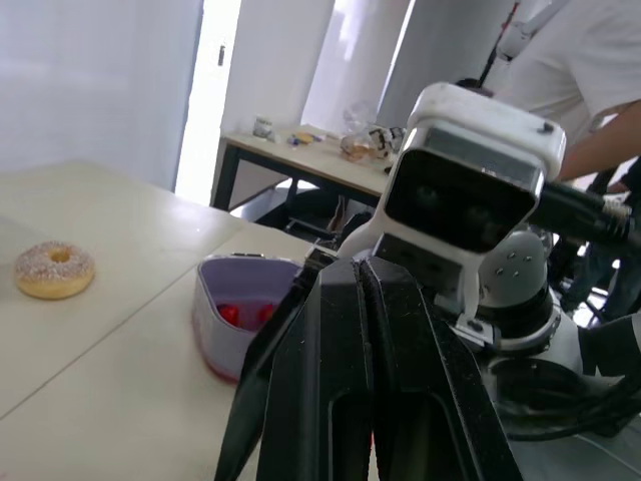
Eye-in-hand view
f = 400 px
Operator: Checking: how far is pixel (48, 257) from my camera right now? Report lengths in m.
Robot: Around 0.438 m
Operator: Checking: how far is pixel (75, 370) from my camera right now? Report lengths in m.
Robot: Around 0.358 m
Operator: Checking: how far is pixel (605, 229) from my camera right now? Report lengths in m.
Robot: Around 0.117 m
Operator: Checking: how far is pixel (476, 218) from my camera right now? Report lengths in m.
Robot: Around 0.124 m
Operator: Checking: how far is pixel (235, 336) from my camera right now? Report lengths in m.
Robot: Around 0.363 m
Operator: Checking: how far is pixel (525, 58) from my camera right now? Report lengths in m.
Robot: Around 0.950 m
